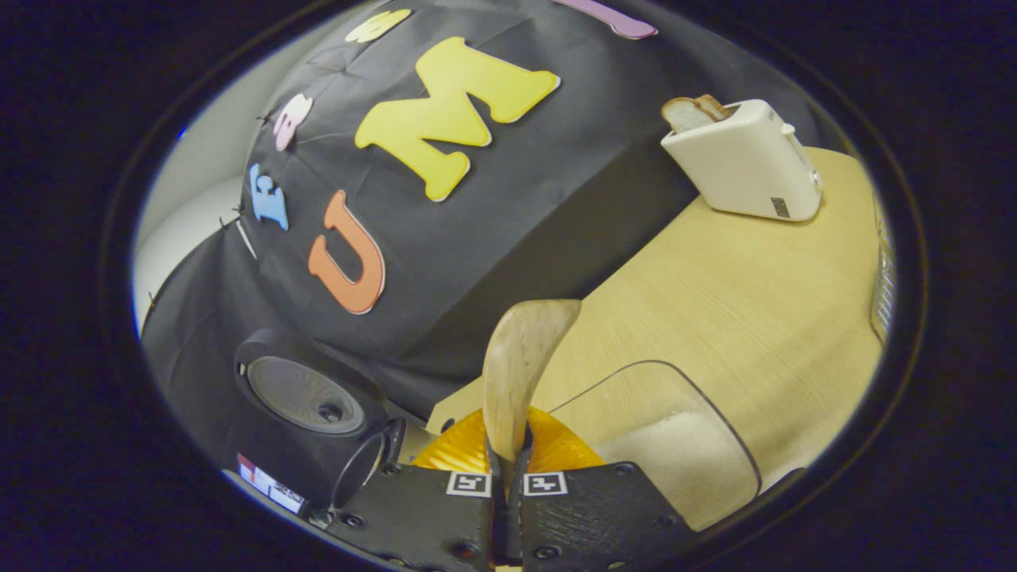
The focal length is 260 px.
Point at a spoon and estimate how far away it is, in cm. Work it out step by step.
Location: (520, 357)
Opposite edges: (484, 355), (539, 379)
Size in pixels = √((539 − 484)² + (379 − 355)²) = 60 px
Physical size ≈ 2.2 cm
Distance from the camera = focal length × physical size ÷ size in pixels = 260 × 2.2 ÷ 60 = 9.5 cm
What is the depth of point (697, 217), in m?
0.362
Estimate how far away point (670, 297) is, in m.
0.321
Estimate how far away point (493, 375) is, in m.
0.091
